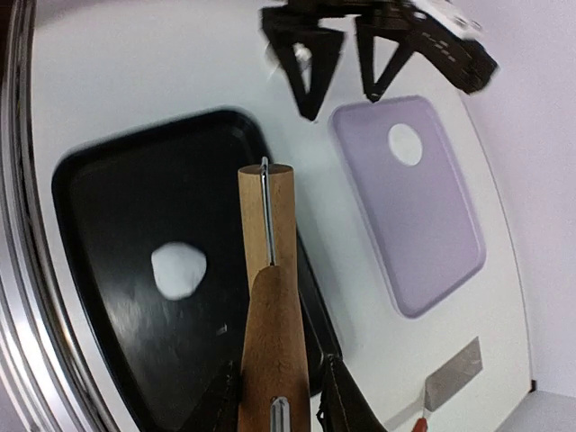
camera-to-pixel (88, 390) distance: 25.6cm
pixel (350, 290) camera depth: 36.9cm
3D dist pixel (409, 144) to pixel (88, 390): 53.4cm
pixel (49, 158) to pixel (296, 136) straight line: 30.4cm
more distant: pixel (409, 144) or pixel (154, 171): pixel (409, 144)
